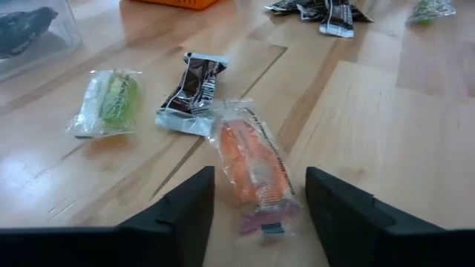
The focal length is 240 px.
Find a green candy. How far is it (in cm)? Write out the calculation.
Pixel: (111, 100)
Opposite edges: (83, 102), (136, 108)
Size in pixels = sqrt((136 - 83)^2 + (108 - 102)^2) = 53 px
Physical size ≈ 3.1 cm
Distance = focal length * physical size / size in pixels = 240 * 3.1 / 53 = 14.0 cm
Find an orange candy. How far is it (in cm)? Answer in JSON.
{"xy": [249, 167], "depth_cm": 10.3}
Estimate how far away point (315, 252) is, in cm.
8.9
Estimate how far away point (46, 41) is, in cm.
20.0
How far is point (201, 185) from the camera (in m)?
0.084
